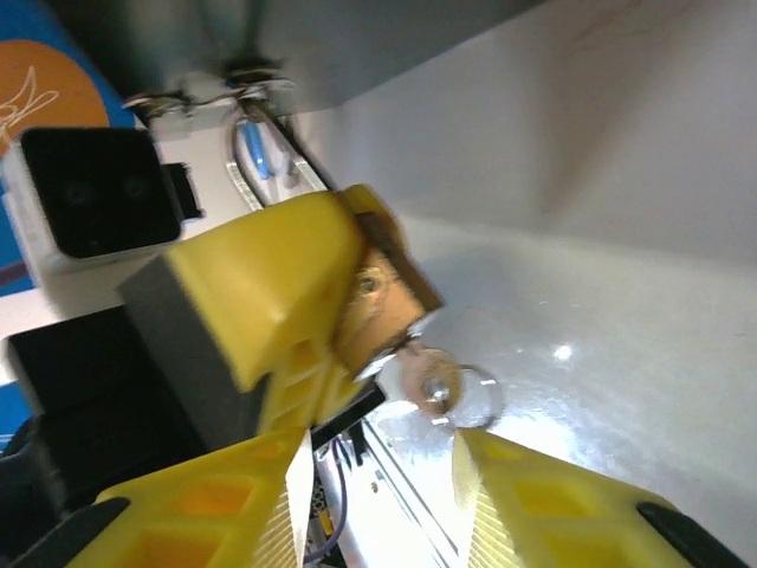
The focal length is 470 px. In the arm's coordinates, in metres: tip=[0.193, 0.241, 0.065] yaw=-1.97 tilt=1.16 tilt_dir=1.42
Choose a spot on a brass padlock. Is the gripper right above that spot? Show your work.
Brass padlock: pixel (383, 301)
Going straight down, the gripper lands at: (590, 366)
Error right in the image ≈ -0.018 m
Error up in the image ≈ 0.023 m
Image right, in the arm's axes = (cos(yaw), sin(yaw)) = (cos(-1.97), sin(-1.97)) = (-0.389, -0.921)
Image up, in the arm's axes = (-sin(yaw), cos(yaw)) = (0.921, -0.389)
Move = error right · image right + error up · image up = -0.018 · (-0.389, -0.921) + 0.023 · (0.921, -0.389) = (0.028, 0.008) m
Target = tip + move = (0.193, 0.241) + (0.028, 0.008) = (0.221, 0.249) m
Distance to move = √(0.028² + 0.008²) = 0.029 m
Lined up (within 0.02 m)? 0.029 ≥ 0.02, so no
